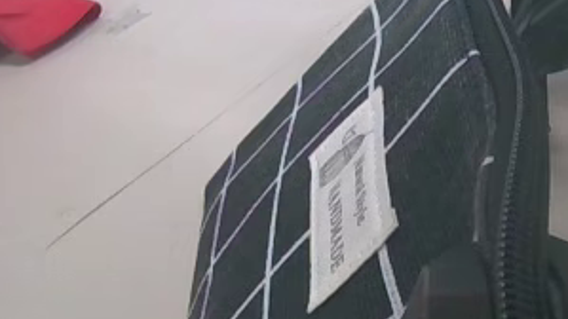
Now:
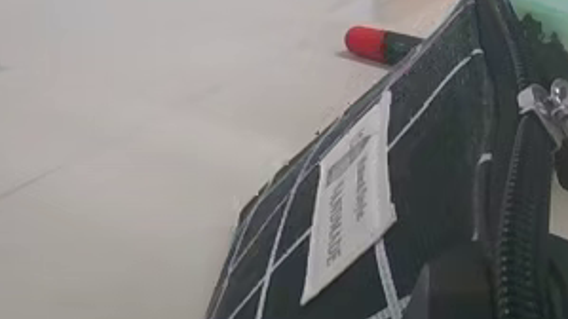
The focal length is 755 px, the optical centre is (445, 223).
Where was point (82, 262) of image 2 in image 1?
hidden
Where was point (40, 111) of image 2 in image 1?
[178, 57]
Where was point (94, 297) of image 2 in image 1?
hidden
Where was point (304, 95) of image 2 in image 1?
hidden
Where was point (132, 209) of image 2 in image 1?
hidden
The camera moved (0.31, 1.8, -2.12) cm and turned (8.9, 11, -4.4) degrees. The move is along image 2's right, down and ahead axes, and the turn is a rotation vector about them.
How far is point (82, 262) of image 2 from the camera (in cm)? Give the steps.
Match in image 1: hidden, so can't triangulate
Depth by eye ≈ 26.1 cm
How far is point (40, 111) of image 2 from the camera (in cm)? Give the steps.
Match in image 1: (178, 57)
Lens distortion: too large to triangulate
Depth by eye ≈ 39.3 cm
